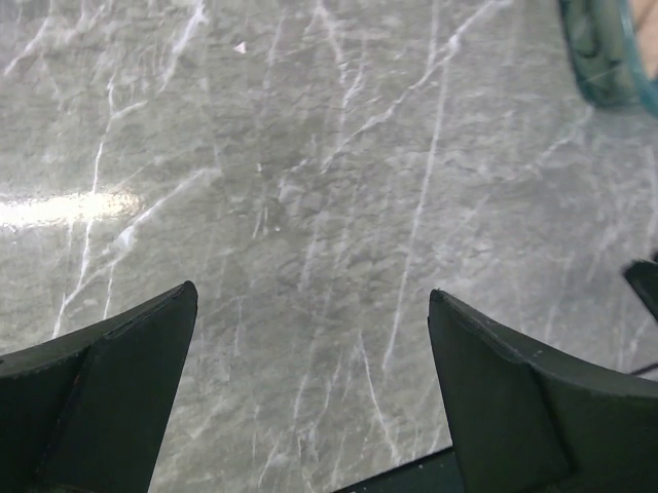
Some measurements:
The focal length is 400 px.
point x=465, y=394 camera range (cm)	10.9
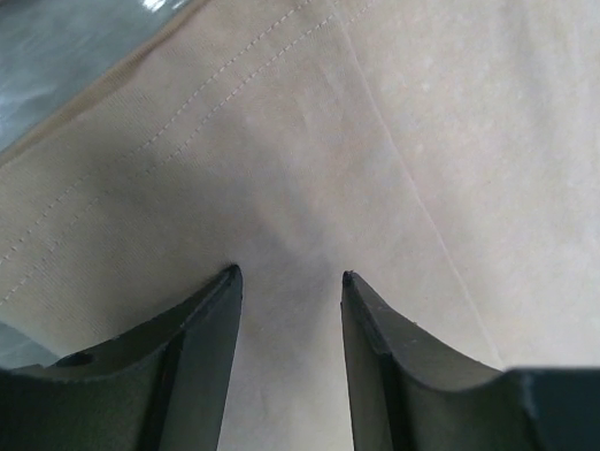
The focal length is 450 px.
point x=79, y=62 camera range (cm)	11.1
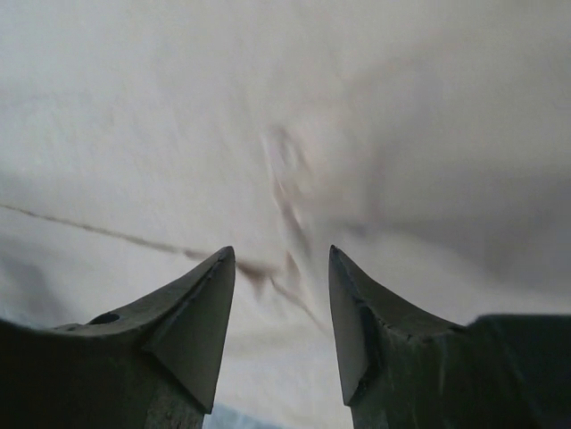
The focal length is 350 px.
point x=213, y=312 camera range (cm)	11.2
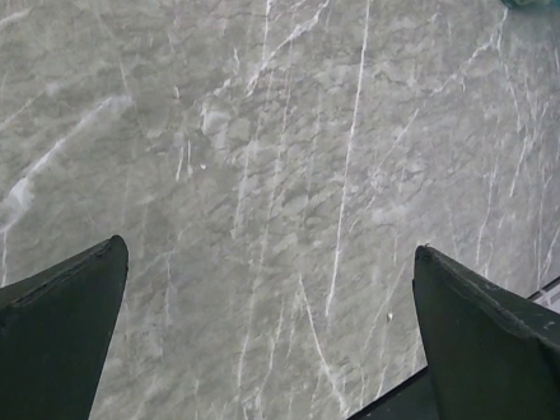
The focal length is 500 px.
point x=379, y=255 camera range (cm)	47.5
